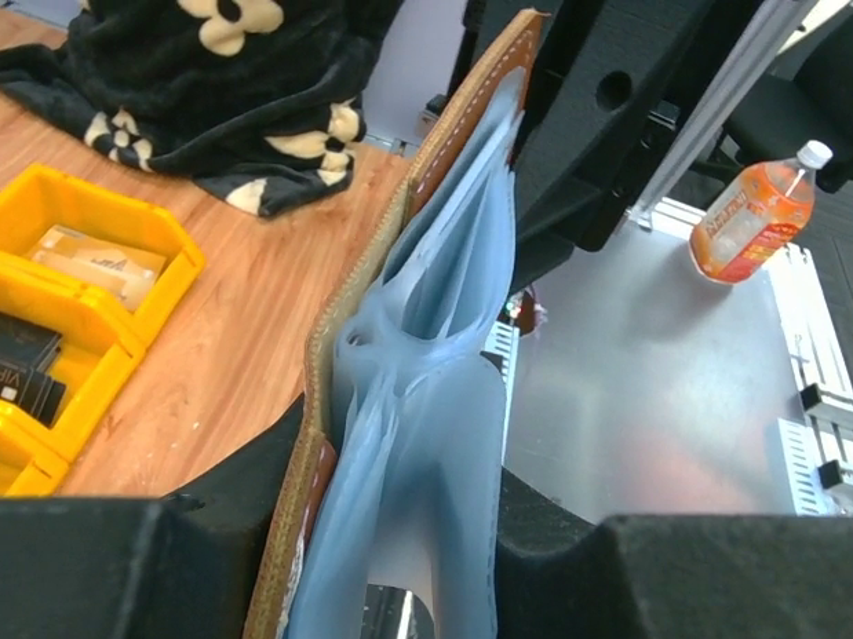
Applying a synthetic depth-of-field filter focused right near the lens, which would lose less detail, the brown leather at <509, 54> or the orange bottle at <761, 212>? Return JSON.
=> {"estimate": "the brown leather"}
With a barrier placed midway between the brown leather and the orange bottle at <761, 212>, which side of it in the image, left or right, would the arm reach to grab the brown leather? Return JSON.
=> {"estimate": "left"}
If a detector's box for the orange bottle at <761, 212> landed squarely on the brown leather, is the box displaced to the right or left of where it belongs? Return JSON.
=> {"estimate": "left"}
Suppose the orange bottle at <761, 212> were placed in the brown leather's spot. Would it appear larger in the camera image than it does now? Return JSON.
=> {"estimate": "yes"}
